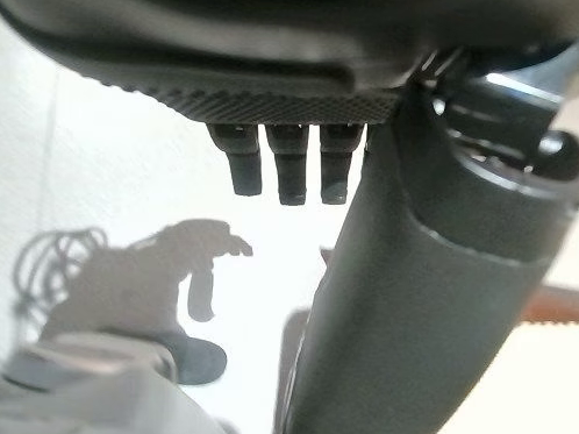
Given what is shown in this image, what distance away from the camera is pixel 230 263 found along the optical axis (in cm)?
60.7

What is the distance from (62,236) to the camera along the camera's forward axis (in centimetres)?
55.2

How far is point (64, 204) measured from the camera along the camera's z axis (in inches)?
22.09

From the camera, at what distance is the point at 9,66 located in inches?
22.70

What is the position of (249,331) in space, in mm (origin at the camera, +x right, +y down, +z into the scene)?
(-61, 177, 594)

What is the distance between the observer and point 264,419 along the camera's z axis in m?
0.574

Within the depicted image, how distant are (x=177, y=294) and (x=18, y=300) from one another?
0.635ft

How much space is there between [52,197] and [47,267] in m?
0.097

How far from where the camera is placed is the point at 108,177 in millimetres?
585

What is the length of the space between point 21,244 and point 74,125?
185mm

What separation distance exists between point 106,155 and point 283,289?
34.0 cm

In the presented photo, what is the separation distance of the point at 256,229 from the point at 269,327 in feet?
0.516

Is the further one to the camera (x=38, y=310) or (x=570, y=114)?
(x=570, y=114)

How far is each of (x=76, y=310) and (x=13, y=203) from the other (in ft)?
0.554

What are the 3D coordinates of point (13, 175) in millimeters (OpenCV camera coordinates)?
(-378, -58, 551)

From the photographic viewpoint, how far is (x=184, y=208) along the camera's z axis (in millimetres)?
605

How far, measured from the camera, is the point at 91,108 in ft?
1.961

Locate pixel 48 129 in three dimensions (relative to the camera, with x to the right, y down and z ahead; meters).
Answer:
(-0.348, -0.127, 0.574)

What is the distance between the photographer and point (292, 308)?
0.618 meters

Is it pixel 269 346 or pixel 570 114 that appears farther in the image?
pixel 570 114

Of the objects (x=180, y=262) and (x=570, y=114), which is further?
(x=570, y=114)
